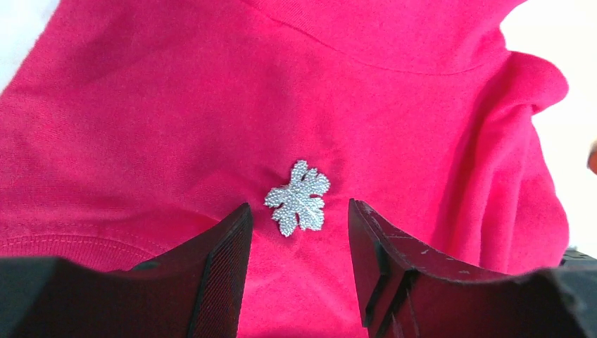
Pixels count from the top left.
**Question:** Which is the closer of the two, pixel 552,182 or pixel 256,74?
**Answer:** pixel 256,74

**Question:** Could you estimate how much farther pixel 530,160 is from the camera than pixel 189,27, in m? Roughly is fine. Number only.
**Answer:** 0.11

**Question:** How far into the scene is pixel 274,119, counting from the camera, in m? Roughly is fine. Number only.
**Answer:** 0.15

**Question:** Please tell me the depth of pixel 203,181 as seen from the camera. Report lengths in m. Roughly is fine. Number only.
**Answer:** 0.15

